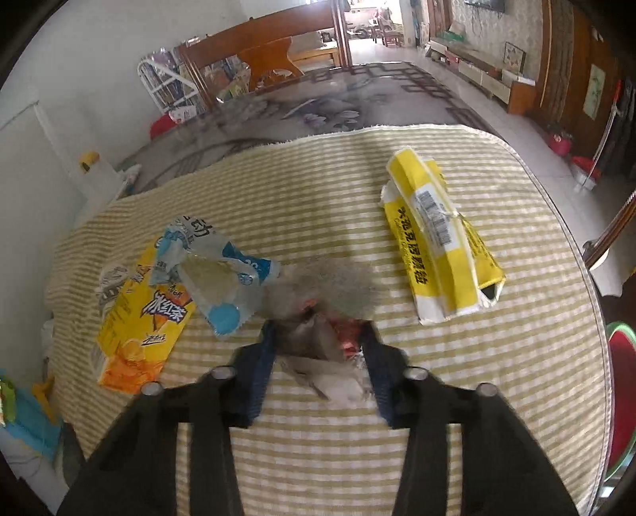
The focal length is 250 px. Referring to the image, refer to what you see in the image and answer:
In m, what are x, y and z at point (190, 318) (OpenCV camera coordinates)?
(-0.109, 0.044, 0.186)

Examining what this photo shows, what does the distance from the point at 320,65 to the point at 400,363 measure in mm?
2008

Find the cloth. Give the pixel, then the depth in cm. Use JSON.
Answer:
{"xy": [358, 457], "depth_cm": 11.3}

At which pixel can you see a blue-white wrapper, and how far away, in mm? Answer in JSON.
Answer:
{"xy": [215, 270], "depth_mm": 153}

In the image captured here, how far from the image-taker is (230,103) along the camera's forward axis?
0.45m

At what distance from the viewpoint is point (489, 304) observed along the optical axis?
0.14m

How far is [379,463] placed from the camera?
0.11 meters

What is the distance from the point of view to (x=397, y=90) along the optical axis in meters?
0.31

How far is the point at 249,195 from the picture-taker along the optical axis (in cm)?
24.1

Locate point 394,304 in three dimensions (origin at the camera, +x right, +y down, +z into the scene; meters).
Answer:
(0.050, 0.025, 0.155)

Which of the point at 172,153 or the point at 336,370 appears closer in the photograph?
the point at 336,370

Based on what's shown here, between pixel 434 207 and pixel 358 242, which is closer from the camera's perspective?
pixel 434 207

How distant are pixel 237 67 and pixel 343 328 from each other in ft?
5.48

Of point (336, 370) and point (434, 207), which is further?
point (434, 207)

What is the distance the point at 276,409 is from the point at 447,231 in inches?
6.00

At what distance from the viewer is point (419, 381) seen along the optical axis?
0.235 ft

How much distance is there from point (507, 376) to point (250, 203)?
266 mm

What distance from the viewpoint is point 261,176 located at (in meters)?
0.25

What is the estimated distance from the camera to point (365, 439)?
4.63 inches

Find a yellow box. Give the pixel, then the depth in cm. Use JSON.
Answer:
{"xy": [441, 238], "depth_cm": 12.8}

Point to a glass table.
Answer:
(318, 103)
